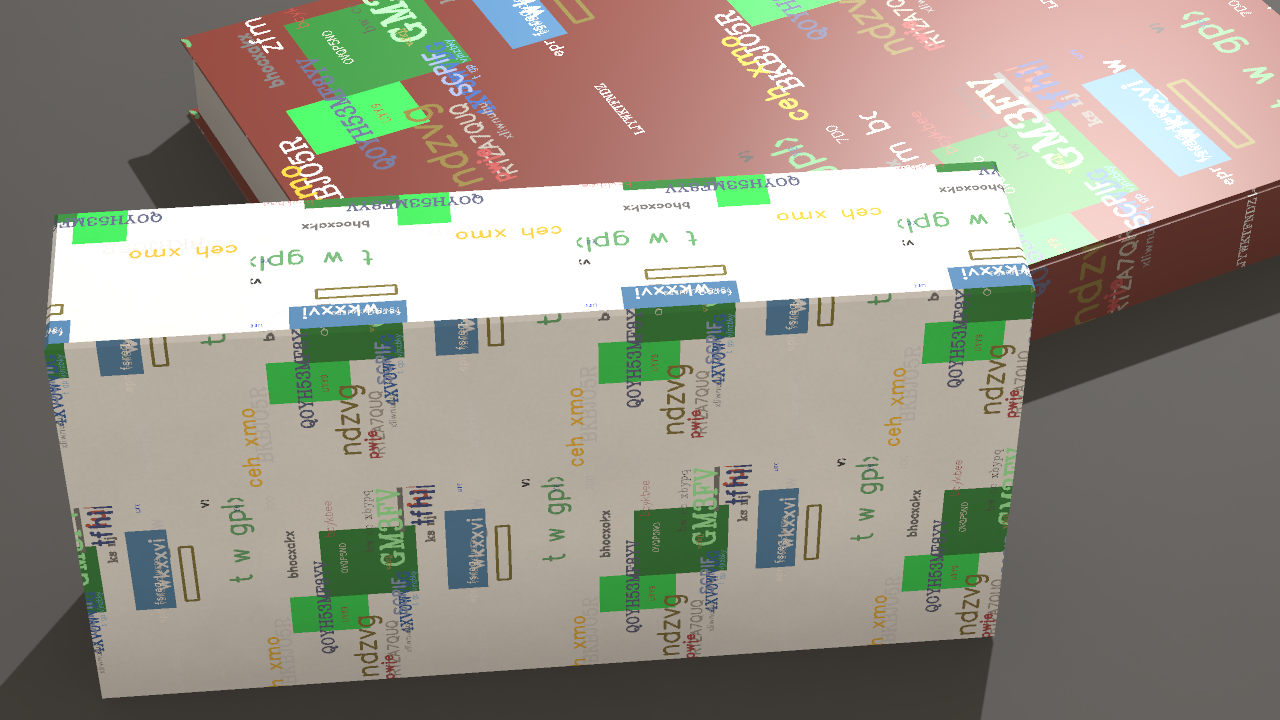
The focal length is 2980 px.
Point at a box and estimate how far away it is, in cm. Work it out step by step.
Pixel: (538, 424)
Endpoints: (62, 457), (1022, 400)
Apparent span = √((1022 − 62)² + (457 − 400)²) = 962 px
Real span ≈ 17.5 cm
Depth = focal length × real span / apparent span = 2980 × 17.5 / 962 = 54.2 cm
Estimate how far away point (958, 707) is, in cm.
57.8
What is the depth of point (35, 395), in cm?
64.5
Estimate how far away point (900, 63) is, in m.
0.70
